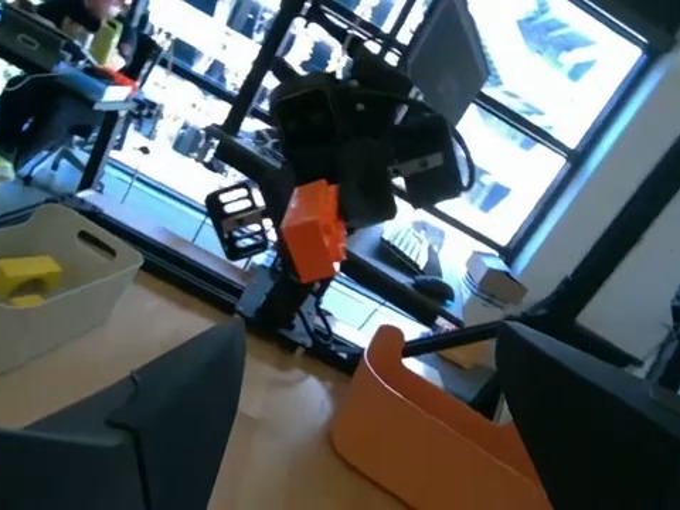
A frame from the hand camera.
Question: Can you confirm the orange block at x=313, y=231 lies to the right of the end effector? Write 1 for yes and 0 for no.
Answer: 0

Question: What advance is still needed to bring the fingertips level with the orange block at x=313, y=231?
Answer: 13.8 cm

